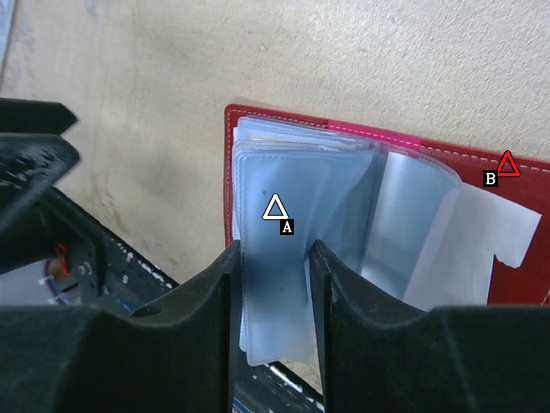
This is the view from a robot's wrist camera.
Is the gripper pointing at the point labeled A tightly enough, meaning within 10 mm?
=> no
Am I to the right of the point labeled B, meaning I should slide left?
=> no
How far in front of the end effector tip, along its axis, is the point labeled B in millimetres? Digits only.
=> 6
